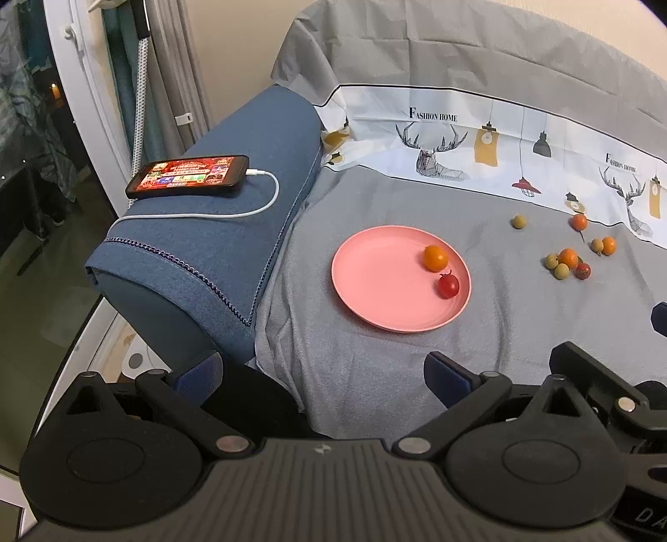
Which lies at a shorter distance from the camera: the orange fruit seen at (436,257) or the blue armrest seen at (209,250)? The blue armrest, it seems.
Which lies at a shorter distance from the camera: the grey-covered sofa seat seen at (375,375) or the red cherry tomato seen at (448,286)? The grey-covered sofa seat, it seems.
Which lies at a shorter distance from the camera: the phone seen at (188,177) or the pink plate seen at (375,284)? The phone, it seems.
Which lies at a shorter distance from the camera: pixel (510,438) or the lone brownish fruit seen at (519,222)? Pixel (510,438), it seems.
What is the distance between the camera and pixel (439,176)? That's 63.8 centimeters.
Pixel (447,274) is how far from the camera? About 42.0 centimeters.
